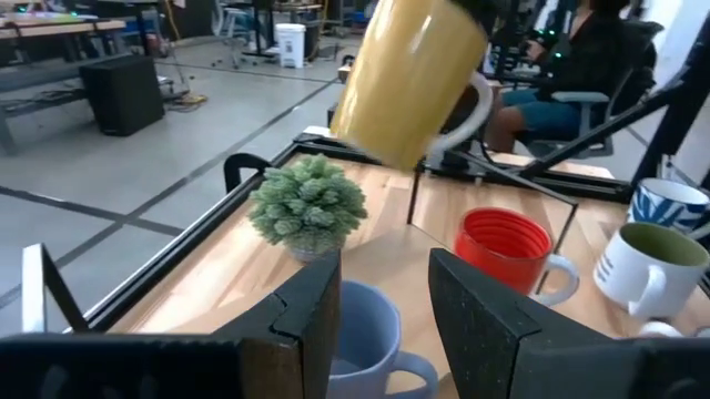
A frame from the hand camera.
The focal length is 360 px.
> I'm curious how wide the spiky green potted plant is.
About 0.146 meters
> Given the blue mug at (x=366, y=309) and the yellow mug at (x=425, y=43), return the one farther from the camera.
The blue mug
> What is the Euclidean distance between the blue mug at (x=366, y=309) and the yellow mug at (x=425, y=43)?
About 0.204 meters
